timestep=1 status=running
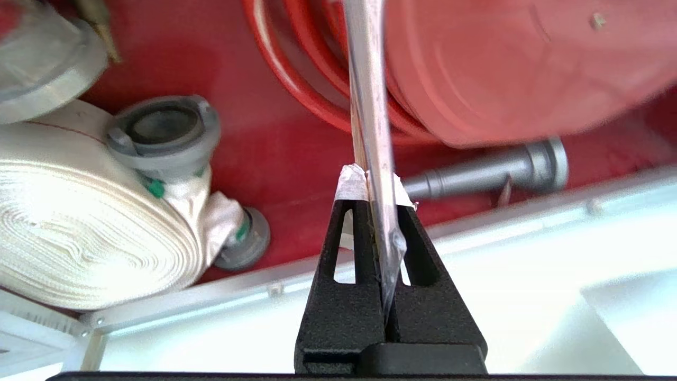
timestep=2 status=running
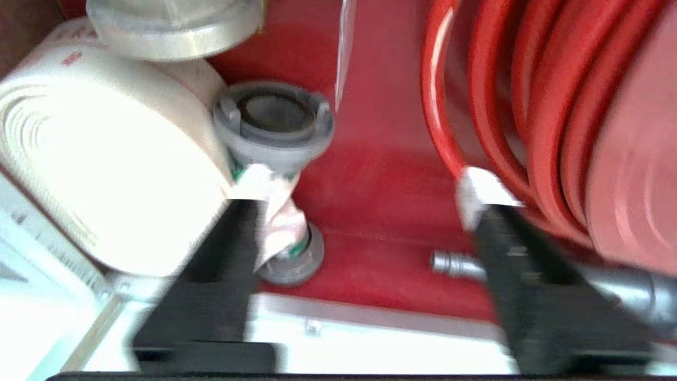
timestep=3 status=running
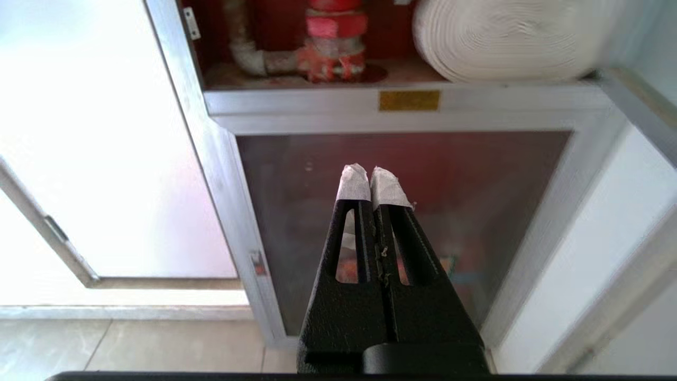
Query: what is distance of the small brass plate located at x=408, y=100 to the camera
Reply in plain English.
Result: The estimated depth of the small brass plate located at x=408, y=100 from the camera is 20.1 inches.
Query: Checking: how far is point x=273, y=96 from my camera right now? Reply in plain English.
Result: Point x=273, y=96 is at a depth of 20.2 inches.
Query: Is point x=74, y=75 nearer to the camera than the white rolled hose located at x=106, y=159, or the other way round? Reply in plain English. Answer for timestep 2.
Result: The nearer to the camera, of the white rolled hose located at x=106, y=159 and point x=74, y=75, is point x=74, y=75.
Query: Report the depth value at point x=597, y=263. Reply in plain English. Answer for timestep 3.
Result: In camera coordinates, point x=597, y=263 has a depth of 24.0 inches.
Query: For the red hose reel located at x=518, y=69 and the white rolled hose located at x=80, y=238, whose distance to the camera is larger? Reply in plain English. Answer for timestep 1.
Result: As for the red hose reel located at x=518, y=69 and the white rolled hose located at x=80, y=238, the farther away is the white rolled hose.
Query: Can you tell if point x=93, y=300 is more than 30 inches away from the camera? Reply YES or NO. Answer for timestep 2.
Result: NO
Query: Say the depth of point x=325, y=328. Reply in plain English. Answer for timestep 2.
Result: Point x=325, y=328 sits 15.6 inches from the camera.
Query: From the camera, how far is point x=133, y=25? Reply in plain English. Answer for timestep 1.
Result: Along the camera's viewing axis, point x=133, y=25 is 12.4 inches out.
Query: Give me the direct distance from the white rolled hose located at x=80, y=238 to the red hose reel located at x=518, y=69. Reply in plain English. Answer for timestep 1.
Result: Measured in 3D, the distance from the white rolled hose located at x=80, y=238 to the red hose reel located at x=518, y=69 is 17.6 inches.
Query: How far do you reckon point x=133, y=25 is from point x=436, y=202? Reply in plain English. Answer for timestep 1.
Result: A straight line from point x=133, y=25 to point x=436, y=202 would be 17.5 inches long.
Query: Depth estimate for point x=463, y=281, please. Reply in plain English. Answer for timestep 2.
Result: The camera is separated from point x=463, y=281 by 19.2 inches.
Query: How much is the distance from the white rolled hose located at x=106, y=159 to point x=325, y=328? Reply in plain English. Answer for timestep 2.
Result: Point x=325, y=328 lies at a distance from the white rolled hose located at x=106, y=159 of about 10.9 inches.
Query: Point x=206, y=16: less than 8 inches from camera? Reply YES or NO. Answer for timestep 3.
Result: NO
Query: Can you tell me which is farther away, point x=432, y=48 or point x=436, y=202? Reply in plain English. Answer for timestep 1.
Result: Between point x=436, y=202 and point x=432, y=48, the one that lies farther from the camera is point x=436, y=202.
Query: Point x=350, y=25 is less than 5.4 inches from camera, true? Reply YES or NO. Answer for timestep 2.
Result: NO
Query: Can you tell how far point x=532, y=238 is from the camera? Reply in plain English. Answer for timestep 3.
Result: The distance between the lens and point x=532, y=238 is 27.8 inches.
